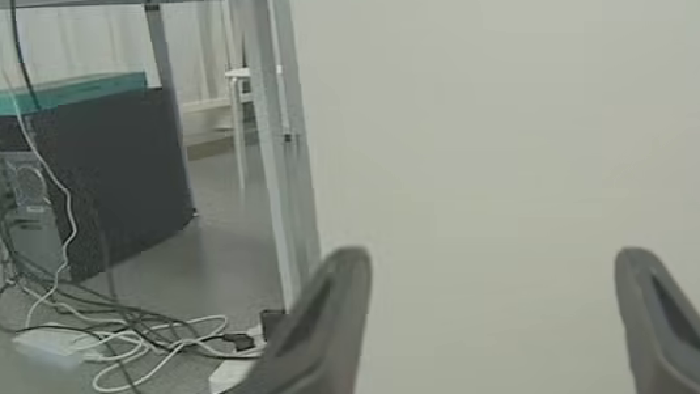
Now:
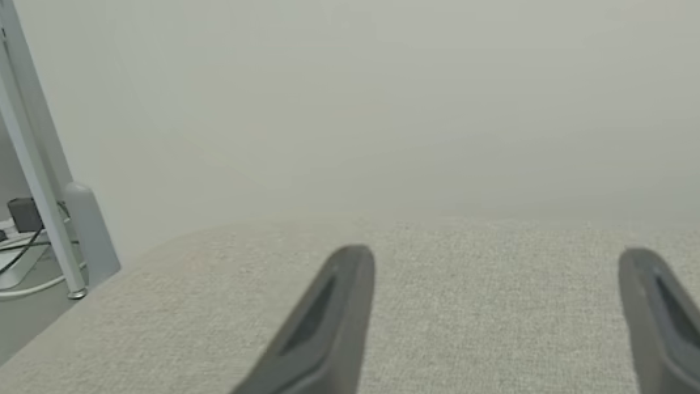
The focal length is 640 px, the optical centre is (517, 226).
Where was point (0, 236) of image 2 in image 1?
[249, 343]
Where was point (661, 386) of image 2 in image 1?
on the gripper
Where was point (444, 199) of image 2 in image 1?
out of view
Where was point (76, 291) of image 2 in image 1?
out of view
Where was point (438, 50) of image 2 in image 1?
out of view
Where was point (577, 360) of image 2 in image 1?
out of view
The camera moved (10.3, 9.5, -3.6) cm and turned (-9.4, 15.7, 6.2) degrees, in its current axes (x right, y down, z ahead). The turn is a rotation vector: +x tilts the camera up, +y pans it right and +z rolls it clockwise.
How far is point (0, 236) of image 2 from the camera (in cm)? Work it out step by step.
In image 1: (249, 343)
Lens distortion: too large to triangulate
Depth by eye ≈ 117.5 cm
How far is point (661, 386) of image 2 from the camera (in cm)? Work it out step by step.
In image 1: it moves with the camera, so can't triangulate
Depth by eye ≈ 8.0 cm
